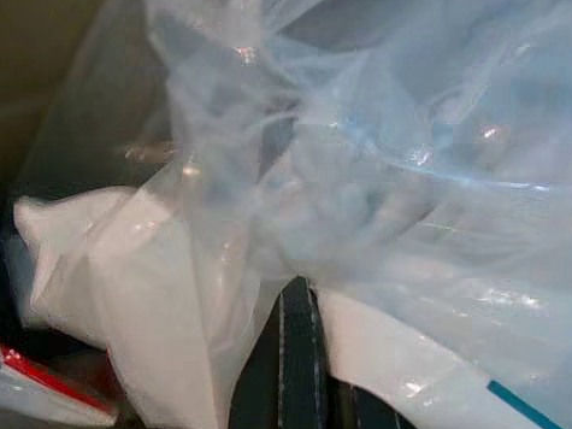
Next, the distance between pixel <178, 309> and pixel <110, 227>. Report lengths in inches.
1in
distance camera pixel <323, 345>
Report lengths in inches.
3in
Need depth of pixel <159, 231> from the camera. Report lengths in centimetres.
12cm
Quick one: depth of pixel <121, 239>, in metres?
0.12m
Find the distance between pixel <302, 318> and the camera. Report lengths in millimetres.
84mm
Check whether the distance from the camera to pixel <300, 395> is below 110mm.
yes
